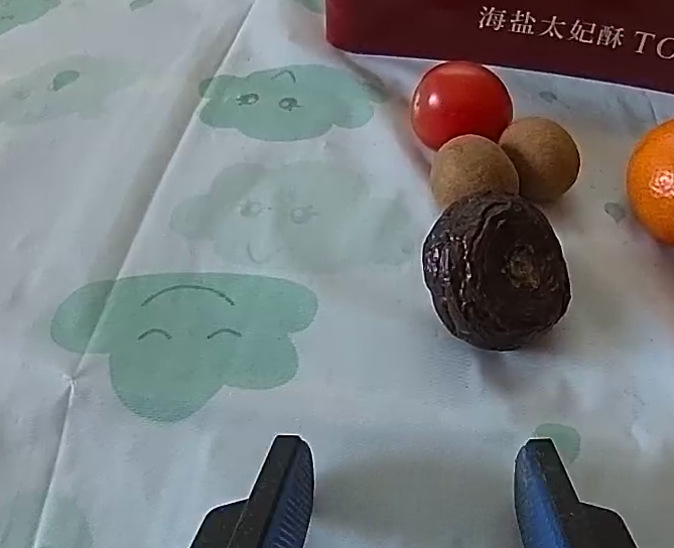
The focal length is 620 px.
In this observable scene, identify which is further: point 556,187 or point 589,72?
point 589,72

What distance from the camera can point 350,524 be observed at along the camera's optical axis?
123 millimetres

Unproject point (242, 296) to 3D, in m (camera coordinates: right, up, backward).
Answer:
(-0.025, -0.006, -0.160)

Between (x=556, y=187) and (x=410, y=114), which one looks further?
(x=410, y=114)

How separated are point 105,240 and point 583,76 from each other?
186 mm

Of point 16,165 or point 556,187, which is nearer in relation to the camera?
point 556,187

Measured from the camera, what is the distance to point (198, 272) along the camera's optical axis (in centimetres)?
16.5

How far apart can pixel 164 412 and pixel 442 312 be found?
0.069 metres

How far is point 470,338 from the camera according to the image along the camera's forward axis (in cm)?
14.0

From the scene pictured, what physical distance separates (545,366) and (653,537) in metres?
0.050

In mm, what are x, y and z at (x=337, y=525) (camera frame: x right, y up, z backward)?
(-1, -52, -122)

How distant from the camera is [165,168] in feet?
0.632

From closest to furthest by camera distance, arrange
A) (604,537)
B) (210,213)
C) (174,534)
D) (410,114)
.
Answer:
1. (604,537)
2. (174,534)
3. (210,213)
4. (410,114)

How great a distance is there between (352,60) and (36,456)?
177mm

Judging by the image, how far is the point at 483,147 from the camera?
0.163m

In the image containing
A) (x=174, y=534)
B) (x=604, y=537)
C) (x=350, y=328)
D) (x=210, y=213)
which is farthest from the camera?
(x=210, y=213)

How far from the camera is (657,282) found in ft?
0.523

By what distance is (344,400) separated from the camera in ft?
0.463

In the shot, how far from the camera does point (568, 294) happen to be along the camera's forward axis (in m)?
0.144

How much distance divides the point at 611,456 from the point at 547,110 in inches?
5.16

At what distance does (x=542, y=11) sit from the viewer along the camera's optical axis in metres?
0.205

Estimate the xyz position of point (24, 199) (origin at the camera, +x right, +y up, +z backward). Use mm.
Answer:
(-104, 25, -186)

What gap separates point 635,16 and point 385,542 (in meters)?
0.200
